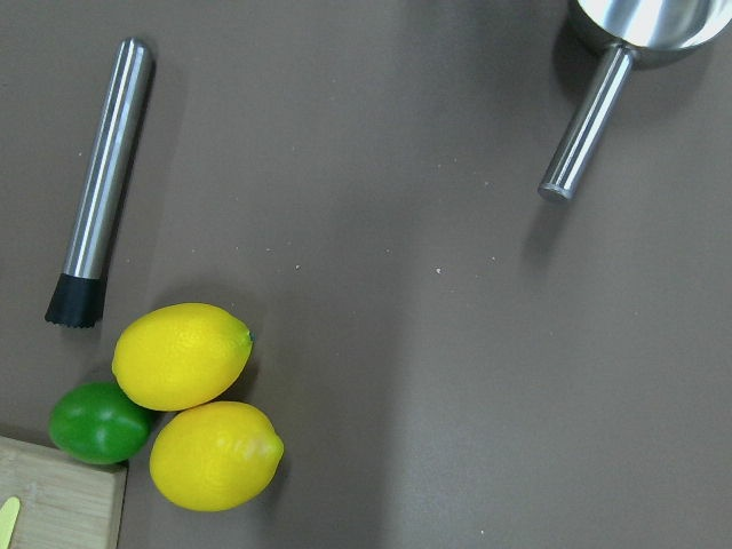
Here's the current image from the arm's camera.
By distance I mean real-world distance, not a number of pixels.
- distance from pixel [455, 432] to pixel [715, 461]: 6 in.
- distance camera to pixel [365, 183]: 14 in.
- depth reading for pixel [442, 493]: 14 in.
- pixel [252, 230] z-depth: 15 in.
- 3D dist pixel [650, 175] to pixel [442, 493]: 10 in.
